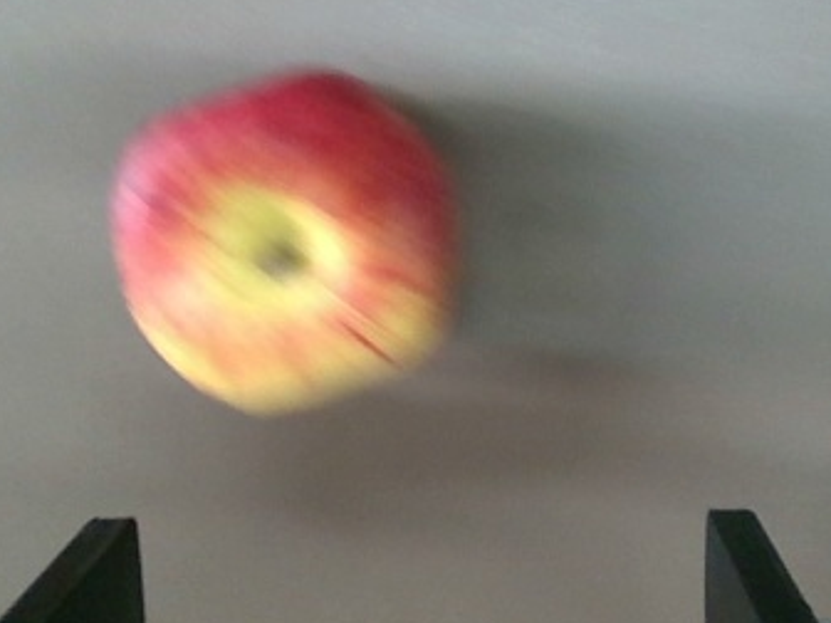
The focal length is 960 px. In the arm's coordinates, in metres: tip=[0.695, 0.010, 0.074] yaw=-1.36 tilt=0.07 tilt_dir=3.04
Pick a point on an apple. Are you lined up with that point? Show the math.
Apple: pixel (280, 213)
Spot straight below the gripper: (456, 369)
Offset right in the picture ≈ -0.029 m
Offset up in the picture ≈ 0.052 m
Picture right, in the arm's axes = (cos(yaw), sin(yaw)) = (cos(-1.36), sin(-1.36)) = (0.209, -0.978)
Picture up, in the arm's axes = (-sin(yaw), cos(yaw)) = (0.978, 0.209)
Move = offset right × picture right + offset up × picture up = -0.029 × (0.209, -0.978) + 0.052 × (0.978, 0.209) = (0.045, 0.039) m
Target = tip + move = (0.695, 0.010) + (0.045, 0.039) = (0.740, 0.049) m
Length of the move = √(0.045² + 0.039²) = 0.060 m
Lined up (within 0.02 m)? 0.060 ≥ 0.02, so no
